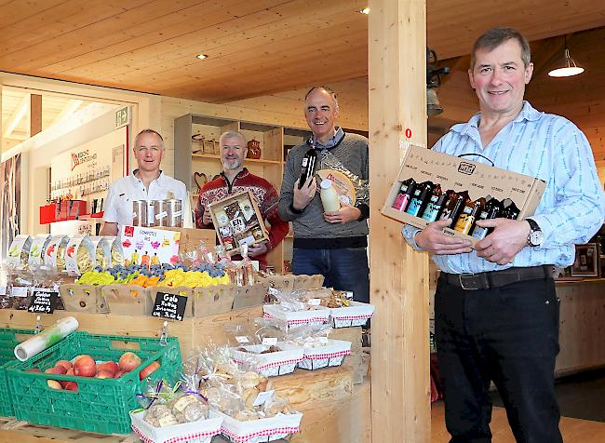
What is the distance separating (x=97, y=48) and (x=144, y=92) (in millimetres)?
1459

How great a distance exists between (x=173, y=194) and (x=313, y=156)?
2.39 ft

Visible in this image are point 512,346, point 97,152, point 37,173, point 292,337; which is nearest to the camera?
point 512,346

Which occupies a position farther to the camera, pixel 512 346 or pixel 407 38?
pixel 407 38

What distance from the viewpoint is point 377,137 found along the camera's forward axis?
2.76 metres

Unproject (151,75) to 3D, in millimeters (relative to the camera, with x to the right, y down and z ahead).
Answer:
(-1421, -1369, 6109)

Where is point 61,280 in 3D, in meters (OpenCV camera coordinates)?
(-1.01, 0.25, 2.74)

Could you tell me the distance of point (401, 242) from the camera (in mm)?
2678

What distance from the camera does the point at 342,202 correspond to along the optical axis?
3.11 m

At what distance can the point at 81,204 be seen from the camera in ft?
28.1

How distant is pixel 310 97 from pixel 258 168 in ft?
14.1

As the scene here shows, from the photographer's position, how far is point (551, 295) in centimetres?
195

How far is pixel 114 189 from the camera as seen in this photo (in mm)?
3570

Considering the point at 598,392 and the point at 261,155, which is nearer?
the point at 598,392

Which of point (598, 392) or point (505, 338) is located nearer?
point (505, 338)

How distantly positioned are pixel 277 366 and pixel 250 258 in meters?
1.46

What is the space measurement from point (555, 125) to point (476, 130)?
0.25 m

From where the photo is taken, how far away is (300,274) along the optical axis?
11.0ft

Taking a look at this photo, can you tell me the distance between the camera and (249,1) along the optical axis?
440cm

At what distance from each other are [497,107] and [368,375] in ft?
4.38

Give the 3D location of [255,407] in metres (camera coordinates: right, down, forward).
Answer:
(-0.14, 0.55, 1.94)

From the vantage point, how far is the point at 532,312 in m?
1.91

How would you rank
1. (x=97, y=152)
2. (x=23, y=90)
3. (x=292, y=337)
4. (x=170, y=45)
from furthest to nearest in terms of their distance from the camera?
1. (x=97, y=152)
2. (x=23, y=90)
3. (x=170, y=45)
4. (x=292, y=337)
